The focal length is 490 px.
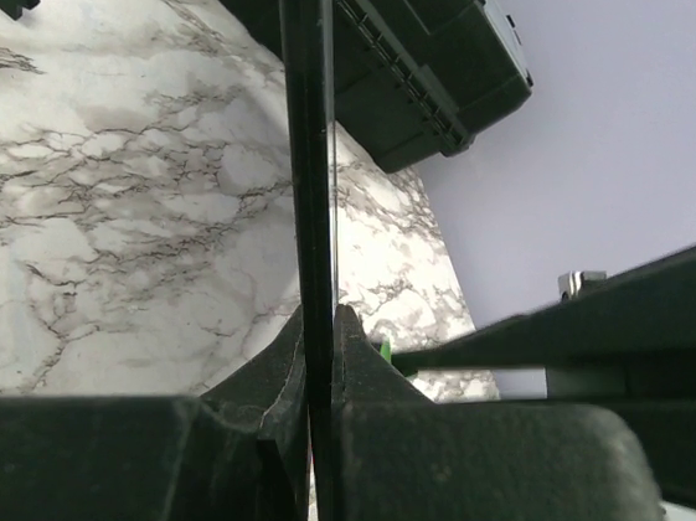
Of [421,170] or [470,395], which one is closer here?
[470,395]

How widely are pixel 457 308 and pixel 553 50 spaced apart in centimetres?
39.0

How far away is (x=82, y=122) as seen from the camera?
0.315 meters

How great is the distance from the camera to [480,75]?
536mm

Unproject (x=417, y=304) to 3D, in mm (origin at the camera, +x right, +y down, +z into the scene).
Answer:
(85, 54, 598)

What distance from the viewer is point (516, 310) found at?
718mm

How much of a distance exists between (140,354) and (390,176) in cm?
45.9

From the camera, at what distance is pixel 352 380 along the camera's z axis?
0.088 m

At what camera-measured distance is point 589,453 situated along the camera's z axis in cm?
3.3

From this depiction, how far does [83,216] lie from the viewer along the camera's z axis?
293 mm

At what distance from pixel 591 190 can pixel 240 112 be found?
48.1cm

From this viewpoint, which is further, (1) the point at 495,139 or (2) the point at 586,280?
(1) the point at 495,139

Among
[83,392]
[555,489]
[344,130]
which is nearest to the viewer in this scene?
[555,489]

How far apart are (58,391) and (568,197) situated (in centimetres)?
64.4

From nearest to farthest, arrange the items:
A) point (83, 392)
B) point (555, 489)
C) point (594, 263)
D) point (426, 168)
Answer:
point (555, 489) < point (83, 392) < point (594, 263) < point (426, 168)

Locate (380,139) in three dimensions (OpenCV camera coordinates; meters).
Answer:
(0.041, -0.153, 0.614)

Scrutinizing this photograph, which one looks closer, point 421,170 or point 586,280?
point 586,280

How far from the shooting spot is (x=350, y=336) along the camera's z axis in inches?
4.50

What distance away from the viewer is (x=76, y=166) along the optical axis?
301mm

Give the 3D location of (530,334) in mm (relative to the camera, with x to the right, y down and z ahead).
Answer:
(54, 22, 143)

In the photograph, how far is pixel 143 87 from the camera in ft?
1.209

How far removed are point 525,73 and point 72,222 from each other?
0.507m

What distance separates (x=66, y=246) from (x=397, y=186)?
1.560 feet
